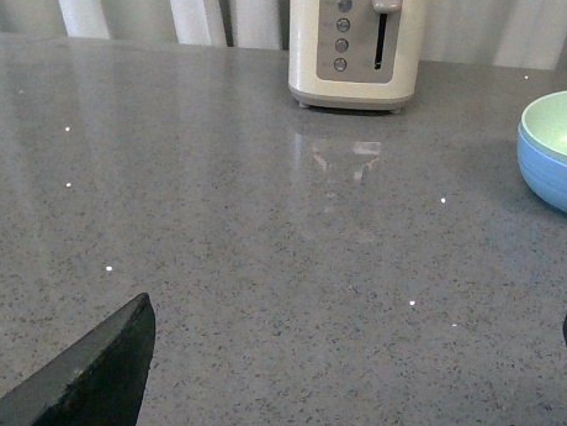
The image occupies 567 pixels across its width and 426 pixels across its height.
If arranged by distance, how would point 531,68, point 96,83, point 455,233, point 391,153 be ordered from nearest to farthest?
point 455,233, point 391,153, point 96,83, point 531,68

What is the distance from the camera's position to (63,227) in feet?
1.292

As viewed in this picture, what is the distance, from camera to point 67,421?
7.1 centimetres

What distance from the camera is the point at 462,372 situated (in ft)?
0.892

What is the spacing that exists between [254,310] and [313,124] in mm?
312

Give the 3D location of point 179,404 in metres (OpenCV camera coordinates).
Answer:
(-0.054, 0.099, 0.258)

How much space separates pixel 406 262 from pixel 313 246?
0.228ft

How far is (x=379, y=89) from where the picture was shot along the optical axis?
21.89 inches

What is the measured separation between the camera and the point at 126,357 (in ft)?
0.287

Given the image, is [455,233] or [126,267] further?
[455,233]

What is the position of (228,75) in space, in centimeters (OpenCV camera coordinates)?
(-8.0, -20.1, 72.5)

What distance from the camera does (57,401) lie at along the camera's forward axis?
0.230ft

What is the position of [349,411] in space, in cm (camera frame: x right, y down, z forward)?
(3.4, 10.2, 25.2)

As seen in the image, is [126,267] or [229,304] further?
[126,267]

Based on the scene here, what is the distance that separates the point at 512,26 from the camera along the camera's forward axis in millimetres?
736

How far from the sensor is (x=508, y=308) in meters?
0.314

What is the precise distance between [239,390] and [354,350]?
0.230 ft

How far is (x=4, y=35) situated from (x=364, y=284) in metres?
0.890

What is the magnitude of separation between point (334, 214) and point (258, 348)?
15.5cm

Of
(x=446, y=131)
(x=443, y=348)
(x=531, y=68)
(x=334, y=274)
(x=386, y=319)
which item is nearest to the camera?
(x=443, y=348)

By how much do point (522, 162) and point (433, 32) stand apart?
1.402ft

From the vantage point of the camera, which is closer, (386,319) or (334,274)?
(386,319)

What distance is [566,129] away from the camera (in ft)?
1.476
